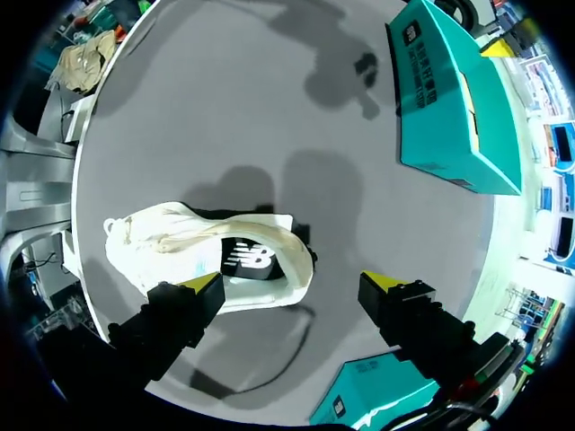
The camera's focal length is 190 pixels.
Please tell me the depth of the point at (198,257) as seen from the camera. Round it. Say it as you would aloud.
fifteen centimetres
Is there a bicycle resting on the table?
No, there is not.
What's the depth of the shoe near (207,254) in this frame? Round it. Say it as you would aloud.
fifteen centimetres
How far is the point at (455,217) from me, looking through this camera? Round it. Say it as you would aloud.
twenty-nine centimetres
Find the real distance, not the image one, between the point at (455,217) and the shoe near (207,254). Round it. Say it as you would aloud.
forty-four centimetres
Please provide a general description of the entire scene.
A white shoe with a black insole lies on a grey table, with the two yellow-tipped fingers of a gripper extending in from the bottom of the view. Teal boxes are near the right side and the bottom of the table. Cluttered surroundings are visible beyond the table's edges.
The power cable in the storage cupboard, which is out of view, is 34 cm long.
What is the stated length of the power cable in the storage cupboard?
34 cm.
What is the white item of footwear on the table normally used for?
Covering and protecting a foot.
